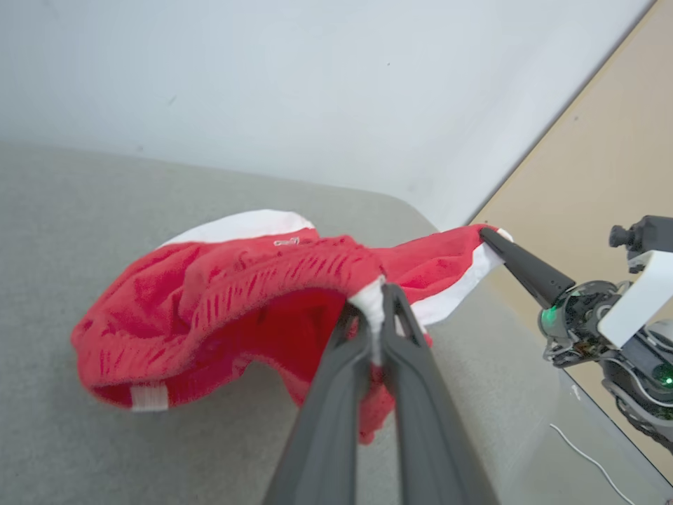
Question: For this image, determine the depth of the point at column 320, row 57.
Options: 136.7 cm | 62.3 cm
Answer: 62.3 cm

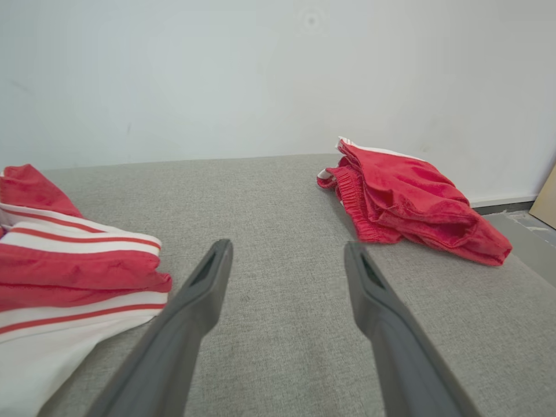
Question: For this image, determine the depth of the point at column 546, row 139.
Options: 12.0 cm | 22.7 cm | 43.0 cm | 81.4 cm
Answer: 81.4 cm

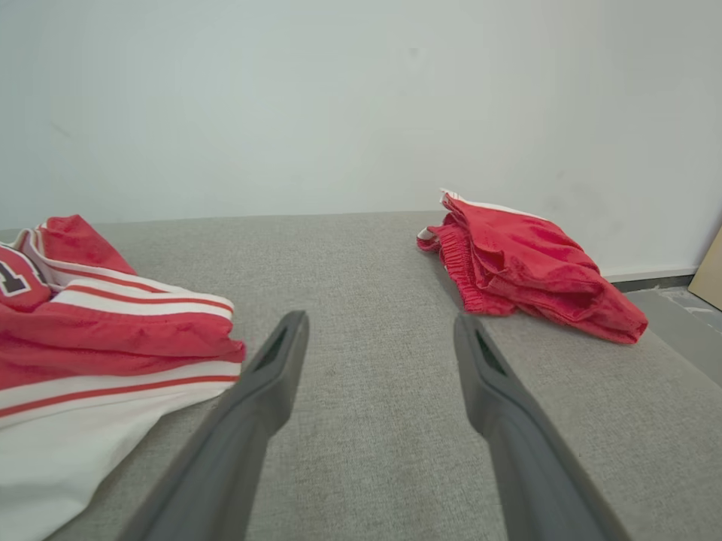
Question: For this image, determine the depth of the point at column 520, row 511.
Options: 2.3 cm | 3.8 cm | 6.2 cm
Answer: 6.2 cm

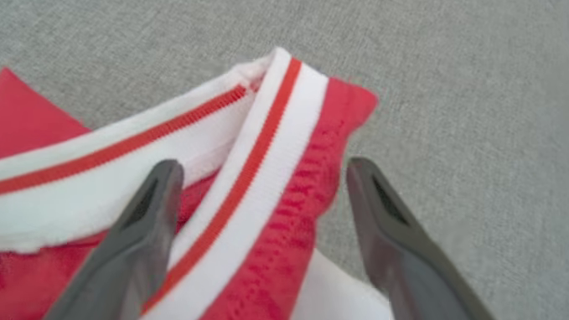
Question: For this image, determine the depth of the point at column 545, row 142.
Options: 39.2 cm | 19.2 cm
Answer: 19.2 cm

